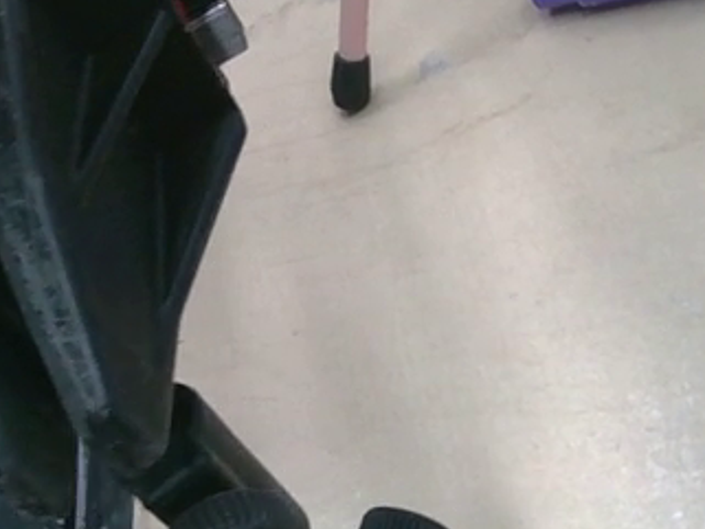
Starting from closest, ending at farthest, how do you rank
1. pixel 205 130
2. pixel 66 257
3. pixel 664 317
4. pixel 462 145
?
pixel 66 257 < pixel 205 130 < pixel 664 317 < pixel 462 145

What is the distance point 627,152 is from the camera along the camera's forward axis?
397mm

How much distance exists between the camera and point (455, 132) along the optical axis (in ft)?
1.473

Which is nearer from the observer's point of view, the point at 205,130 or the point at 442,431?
the point at 205,130

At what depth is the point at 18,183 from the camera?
11.7cm

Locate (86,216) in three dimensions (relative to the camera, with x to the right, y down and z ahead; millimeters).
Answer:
(-36, -6, 126)

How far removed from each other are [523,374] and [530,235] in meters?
0.063

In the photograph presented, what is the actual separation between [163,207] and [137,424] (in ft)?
0.162

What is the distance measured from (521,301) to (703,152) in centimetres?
8.6

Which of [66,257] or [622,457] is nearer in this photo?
[66,257]

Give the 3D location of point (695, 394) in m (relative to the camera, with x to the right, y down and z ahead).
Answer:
(0.112, 0.044, 0.325)

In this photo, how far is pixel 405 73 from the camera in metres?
0.491

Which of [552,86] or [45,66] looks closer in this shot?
[45,66]

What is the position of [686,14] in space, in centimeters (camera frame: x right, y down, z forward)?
(13.6, -10.2, 42.5)

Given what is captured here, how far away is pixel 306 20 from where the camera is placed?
1.834ft

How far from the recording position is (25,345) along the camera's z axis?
12.3 cm

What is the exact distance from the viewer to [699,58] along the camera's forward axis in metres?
0.408

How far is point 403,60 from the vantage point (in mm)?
497

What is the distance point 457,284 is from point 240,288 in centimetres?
11.4

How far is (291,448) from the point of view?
38.9 centimetres

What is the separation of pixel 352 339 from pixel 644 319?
118 mm

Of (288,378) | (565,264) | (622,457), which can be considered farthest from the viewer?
(288,378)

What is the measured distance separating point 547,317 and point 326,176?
5.91 inches
